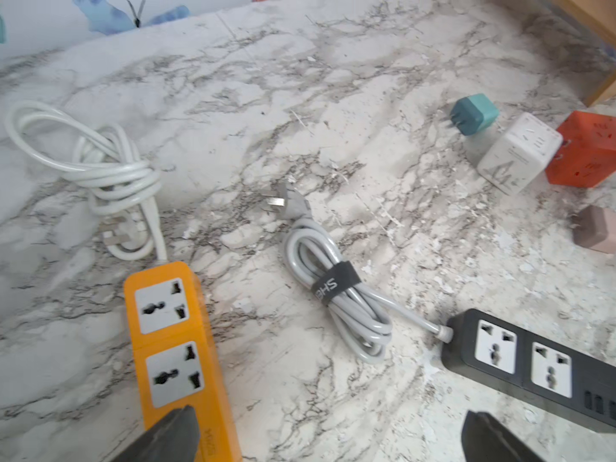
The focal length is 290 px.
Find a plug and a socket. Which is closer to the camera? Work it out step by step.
Plug: at (286, 201), depth ≈ 29.3 cm
Socket: at (590, 390), depth ≈ 24.0 cm
Comparison: 24.0 < 29.3
Answer: socket
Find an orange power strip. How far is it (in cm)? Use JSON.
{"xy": [171, 339], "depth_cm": 21.2}
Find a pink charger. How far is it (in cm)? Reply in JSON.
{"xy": [602, 232], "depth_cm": 31.8}
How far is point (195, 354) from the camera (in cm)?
21.1
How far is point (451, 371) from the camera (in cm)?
26.2
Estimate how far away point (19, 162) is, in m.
0.29
